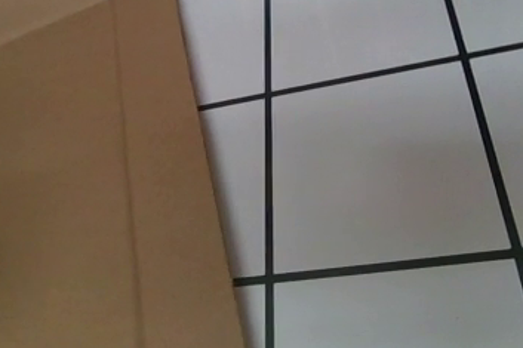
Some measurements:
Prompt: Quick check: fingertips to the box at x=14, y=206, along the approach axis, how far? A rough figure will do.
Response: 20 centimeters

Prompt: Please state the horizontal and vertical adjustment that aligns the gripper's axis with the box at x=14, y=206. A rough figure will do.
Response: Left 13 centimeters / down 13 centimeters

